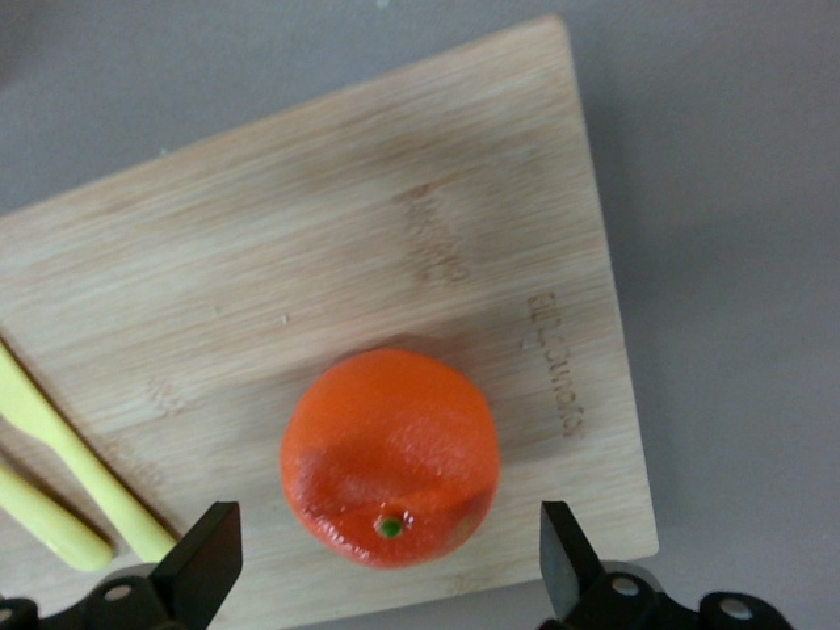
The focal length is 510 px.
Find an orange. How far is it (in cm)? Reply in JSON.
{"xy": [390, 456], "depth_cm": 15.2}
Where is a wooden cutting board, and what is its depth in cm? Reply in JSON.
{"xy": [327, 236], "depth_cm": 17.3}
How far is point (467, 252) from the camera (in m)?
0.176
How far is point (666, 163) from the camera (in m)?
0.174
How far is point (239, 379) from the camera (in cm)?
20.0
